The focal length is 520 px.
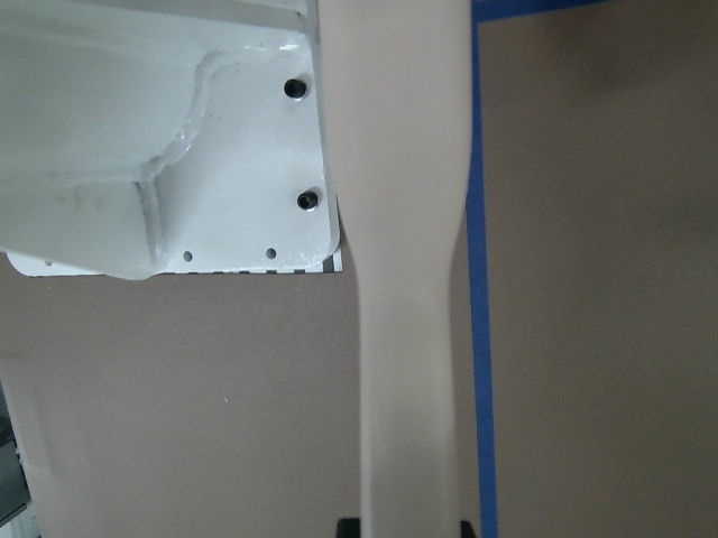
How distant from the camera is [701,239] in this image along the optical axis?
24.8 cm

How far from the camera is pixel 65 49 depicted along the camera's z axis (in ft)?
0.72

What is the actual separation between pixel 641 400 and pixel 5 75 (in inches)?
13.10

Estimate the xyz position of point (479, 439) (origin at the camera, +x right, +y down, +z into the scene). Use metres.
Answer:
(0.071, 0.103, 0.310)

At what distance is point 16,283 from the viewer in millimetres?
404

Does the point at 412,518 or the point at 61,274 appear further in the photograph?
the point at 61,274

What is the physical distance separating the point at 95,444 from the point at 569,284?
1.244ft

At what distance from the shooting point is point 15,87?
8.34 inches

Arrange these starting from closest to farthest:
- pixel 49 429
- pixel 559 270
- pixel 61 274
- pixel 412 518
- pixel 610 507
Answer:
pixel 412 518, pixel 559 270, pixel 610 507, pixel 61 274, pixel 49 429

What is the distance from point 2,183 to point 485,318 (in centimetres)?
25.3

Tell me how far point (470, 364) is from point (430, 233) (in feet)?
0.65

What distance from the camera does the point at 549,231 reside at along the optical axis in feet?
0.88

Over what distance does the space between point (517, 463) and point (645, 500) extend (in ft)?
0.23

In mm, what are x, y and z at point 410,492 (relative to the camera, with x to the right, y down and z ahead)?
(11, 50, 115)

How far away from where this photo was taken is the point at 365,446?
0.12 metres

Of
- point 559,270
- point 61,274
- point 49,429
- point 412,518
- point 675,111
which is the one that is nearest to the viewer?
point 412,518

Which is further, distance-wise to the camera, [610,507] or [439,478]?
[610,507]

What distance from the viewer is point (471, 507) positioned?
0.32m

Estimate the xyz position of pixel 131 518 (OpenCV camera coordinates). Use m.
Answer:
(-0.187, 0.206, 0.424)

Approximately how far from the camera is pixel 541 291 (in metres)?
0.28

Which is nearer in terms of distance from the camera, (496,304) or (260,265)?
(496,304)

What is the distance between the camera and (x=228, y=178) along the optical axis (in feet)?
1.01

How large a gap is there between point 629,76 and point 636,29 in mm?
20
